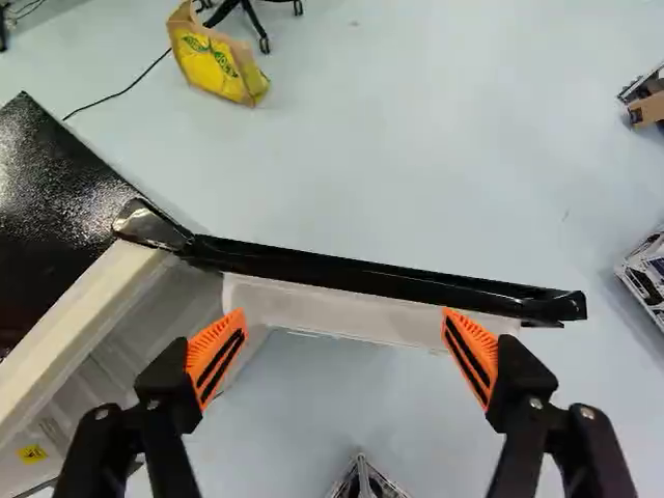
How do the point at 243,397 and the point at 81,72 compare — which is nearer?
the point at 243,397

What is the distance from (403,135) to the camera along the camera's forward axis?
129.5 cm

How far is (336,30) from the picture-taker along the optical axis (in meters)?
1.50

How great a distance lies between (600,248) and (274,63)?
1950 millimetres

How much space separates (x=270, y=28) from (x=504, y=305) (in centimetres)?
202.2

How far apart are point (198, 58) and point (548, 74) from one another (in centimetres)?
194.6

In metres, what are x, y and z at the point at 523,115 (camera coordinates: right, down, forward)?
(0.988, -0.779, 1.331)

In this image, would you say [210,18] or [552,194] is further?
[210,18]

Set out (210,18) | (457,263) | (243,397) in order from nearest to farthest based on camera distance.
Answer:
(243,397) → (457,263) → (210,18)

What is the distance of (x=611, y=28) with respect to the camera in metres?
1.53

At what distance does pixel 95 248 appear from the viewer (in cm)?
28.8

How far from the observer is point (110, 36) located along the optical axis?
150.2 cm

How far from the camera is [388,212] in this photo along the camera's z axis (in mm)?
1178

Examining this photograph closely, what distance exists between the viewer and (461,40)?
58.30 inches

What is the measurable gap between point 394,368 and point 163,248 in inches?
36.38

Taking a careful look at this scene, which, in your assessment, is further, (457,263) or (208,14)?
(208,14)

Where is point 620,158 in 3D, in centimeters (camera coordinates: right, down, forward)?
(148.1, -53.4, 126.6)

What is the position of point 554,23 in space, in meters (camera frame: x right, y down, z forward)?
(1.390, -1.538, 1.539)

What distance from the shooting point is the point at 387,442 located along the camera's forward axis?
906mm

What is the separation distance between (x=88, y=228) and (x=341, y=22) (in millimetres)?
1911

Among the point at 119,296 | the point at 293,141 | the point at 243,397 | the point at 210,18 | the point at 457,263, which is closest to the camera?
the point at 119,296

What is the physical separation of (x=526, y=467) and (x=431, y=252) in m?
1.10

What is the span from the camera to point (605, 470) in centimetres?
7.8
